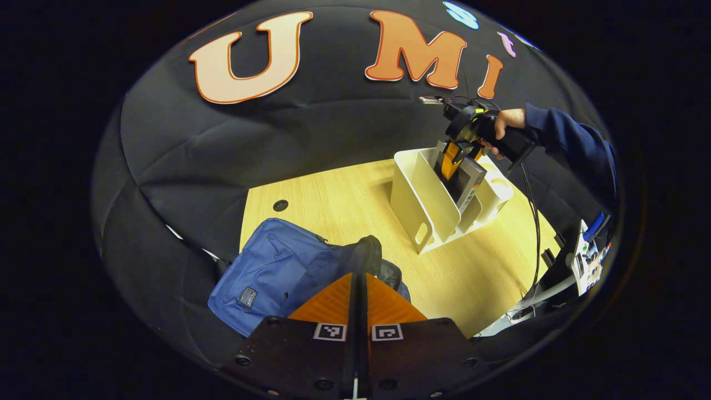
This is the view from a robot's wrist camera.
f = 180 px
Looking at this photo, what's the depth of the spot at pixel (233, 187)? 20.4 in
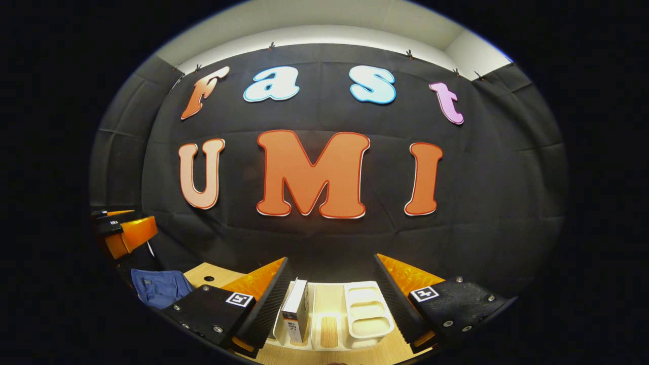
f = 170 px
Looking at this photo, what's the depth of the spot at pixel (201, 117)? 18.3 in
